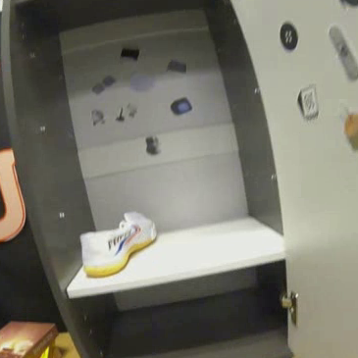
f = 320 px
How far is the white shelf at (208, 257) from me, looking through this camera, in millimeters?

442 mm

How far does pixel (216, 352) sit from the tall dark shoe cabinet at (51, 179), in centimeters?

42.2 cm

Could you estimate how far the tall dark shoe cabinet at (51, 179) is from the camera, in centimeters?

48.3 cm

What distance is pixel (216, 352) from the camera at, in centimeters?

44.9 cm

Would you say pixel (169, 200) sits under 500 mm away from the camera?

No

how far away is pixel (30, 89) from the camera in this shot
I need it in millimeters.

461 mm

